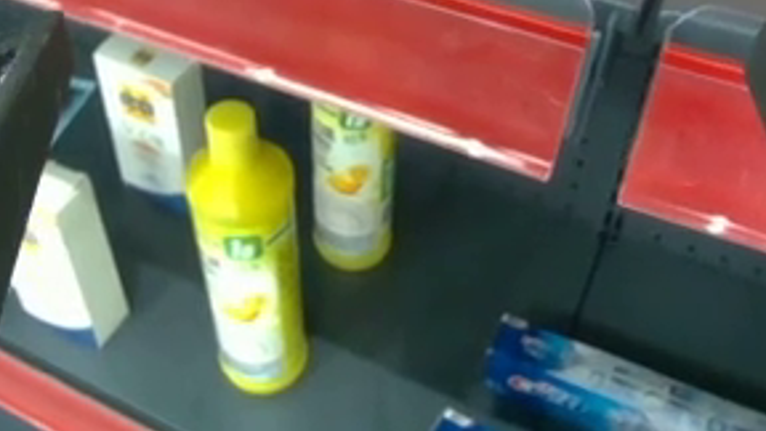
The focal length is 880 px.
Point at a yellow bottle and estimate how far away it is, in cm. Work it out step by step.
Location: (243, 168)
Edges: (199, 251), (295, 243)
Apparent span = sqrt((295 - 199)^2 + (251 - 243)^2) = 96 px
Actual span: about 5.3 cm
Distance = focal length * actual span / apparent span = 880 * 5.3 / 96 = 48.6 cm
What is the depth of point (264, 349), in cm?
55.0
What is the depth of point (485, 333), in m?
0.613
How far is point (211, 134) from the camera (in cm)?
45.4
